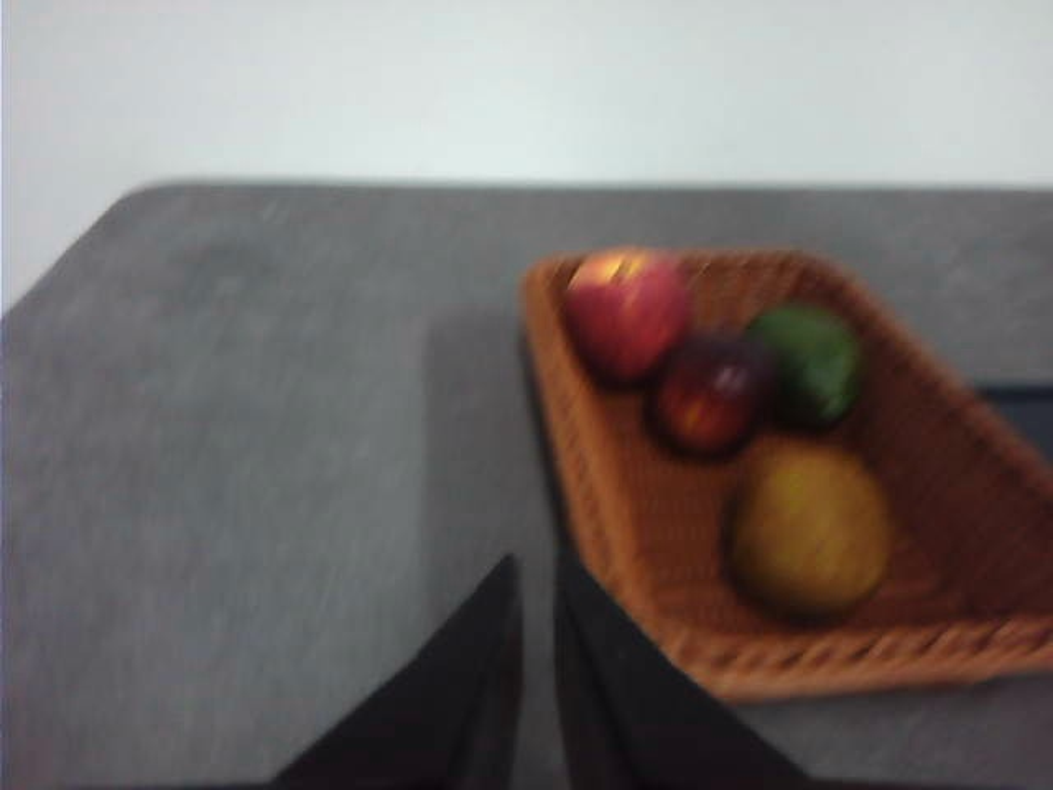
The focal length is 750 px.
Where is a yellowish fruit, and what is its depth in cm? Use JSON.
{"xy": [810, 529], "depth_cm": 27.9}
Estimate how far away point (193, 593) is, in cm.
30.7
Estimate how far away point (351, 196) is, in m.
0.671
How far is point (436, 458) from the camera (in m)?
0.382
